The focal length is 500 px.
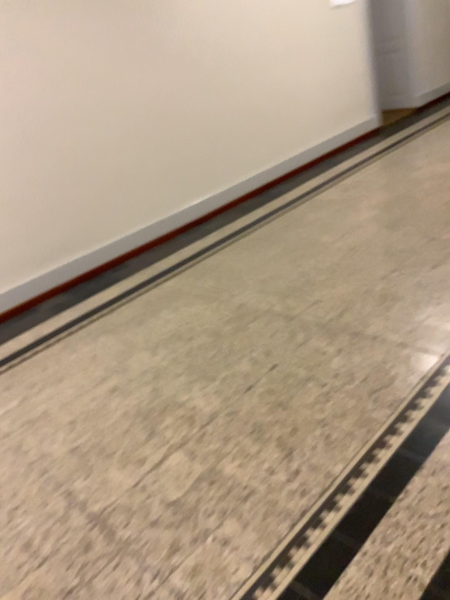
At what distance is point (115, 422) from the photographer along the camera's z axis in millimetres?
2260

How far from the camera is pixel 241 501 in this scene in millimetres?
1696

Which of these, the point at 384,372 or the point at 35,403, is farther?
the point at 35,403

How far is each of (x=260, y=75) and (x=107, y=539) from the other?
14.5 ft

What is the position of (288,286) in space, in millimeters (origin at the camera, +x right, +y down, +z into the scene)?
(394, -46, 3074)

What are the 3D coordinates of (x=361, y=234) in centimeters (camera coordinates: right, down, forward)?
(97, -42, 357)

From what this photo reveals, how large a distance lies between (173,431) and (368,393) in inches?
32.2

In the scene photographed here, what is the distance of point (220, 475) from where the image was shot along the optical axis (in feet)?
5.97

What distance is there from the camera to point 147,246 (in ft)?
14.5

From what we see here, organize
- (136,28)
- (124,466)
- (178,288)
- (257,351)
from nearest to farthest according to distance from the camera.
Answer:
1. (124,466)
2. (257,351)
3. (178,288)
4. (136,28)

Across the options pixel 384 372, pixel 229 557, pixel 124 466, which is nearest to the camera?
pixel 229 557

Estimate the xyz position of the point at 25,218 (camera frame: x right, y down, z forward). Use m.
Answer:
(-1.44, -0.55, 3.66)

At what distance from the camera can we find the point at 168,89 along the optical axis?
4348mm

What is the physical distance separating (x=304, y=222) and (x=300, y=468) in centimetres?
260

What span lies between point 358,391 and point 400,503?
0.58 metres

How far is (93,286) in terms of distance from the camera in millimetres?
3855

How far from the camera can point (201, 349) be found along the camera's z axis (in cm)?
264

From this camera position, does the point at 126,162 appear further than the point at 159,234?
No

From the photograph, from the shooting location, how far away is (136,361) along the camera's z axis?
2701 mm

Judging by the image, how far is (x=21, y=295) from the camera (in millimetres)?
3730

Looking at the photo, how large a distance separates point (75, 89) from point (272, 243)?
1872 mm

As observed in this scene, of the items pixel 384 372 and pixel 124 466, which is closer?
pixel 124 466

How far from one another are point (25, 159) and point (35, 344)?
4.46ft
